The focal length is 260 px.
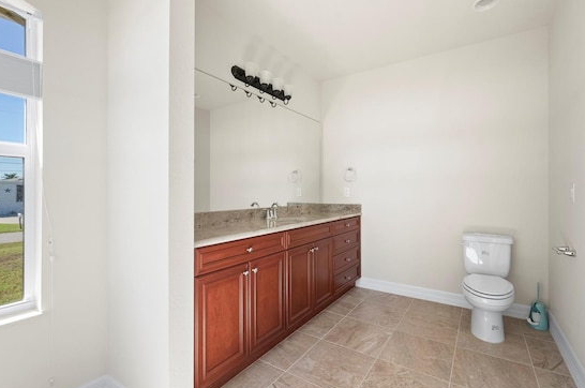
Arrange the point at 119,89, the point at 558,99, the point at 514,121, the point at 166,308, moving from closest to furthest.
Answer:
1. the point at 166,308
2. the point at 119,89
3. the point at 558,99
4. the point at 514,121

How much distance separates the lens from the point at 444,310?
8.18 feet

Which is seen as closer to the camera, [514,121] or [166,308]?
[166,308]

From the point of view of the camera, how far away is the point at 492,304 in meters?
1.83

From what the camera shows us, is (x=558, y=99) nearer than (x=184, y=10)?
No

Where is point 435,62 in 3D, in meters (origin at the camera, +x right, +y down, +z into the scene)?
(1.52, -1.39, 2.66)

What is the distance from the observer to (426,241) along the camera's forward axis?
272 cm

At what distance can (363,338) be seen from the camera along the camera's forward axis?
2.09m

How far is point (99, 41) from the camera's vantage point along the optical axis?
63.5 inches

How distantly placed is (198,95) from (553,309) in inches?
131

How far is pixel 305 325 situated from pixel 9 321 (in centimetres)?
183

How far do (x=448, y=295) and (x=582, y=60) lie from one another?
2.18 m

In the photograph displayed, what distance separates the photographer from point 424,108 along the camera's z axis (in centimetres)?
273

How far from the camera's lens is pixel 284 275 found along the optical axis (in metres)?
2.03

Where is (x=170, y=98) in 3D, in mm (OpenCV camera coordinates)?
(-577, -462, 1315)

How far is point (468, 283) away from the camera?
205 cm

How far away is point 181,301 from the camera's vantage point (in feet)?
4.45

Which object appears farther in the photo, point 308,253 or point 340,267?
point 340,267

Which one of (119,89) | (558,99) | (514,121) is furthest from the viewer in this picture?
(514,121)

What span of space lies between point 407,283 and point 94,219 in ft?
9.33

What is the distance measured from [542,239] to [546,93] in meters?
1.29

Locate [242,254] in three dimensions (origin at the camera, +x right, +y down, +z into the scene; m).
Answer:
(-0.30, 0.38, 1.69)

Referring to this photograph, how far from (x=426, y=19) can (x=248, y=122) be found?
1798 millimetres
